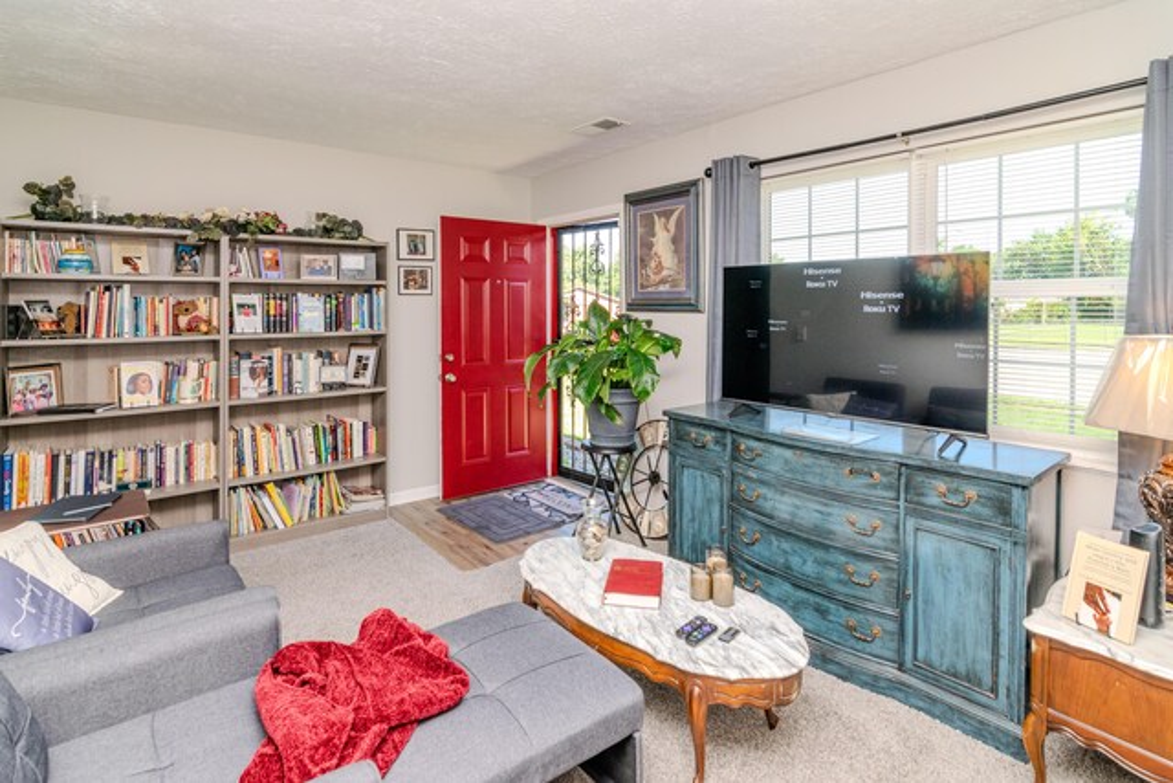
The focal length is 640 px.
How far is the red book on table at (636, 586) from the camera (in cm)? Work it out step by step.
Edge pixels: (604, 582), (663, 582)
True size ≈ 20.3 cm
Apparent size = 663 - 604 = 59 px
Distance = focal length × true size / apparent size = 640 × 20.3 / 59 = 220.2 cm
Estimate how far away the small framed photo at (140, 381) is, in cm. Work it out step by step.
Edge pixels: (141, 360), (141, 407)
True size ≈ 26.1 cm
Apparent size = 407 - 360 = 47 px
Distance = focal length × true size / apparent size = 640 × 26.1 / 47 = 355.4 cm
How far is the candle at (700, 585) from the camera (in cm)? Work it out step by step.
Edge pixels: (700, 564), (701, 601)
True size ≈ 12.5 cm
Apparent size = √((701 - 700)² + (601 - 564)²) = 37 px
Distance = focal length × true size / apparent size = 640 × 12.5 / 37 = 216.2 cm
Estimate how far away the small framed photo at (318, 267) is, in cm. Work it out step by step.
Edge pixels: (299, 267), (337, 267)
True size ≈ 24.6 cm
Apparent size = 337 - 299 = 38 px
Distance = focal length × true size / apparent size = 640 × 24.6 / 38 = 414.3 cm
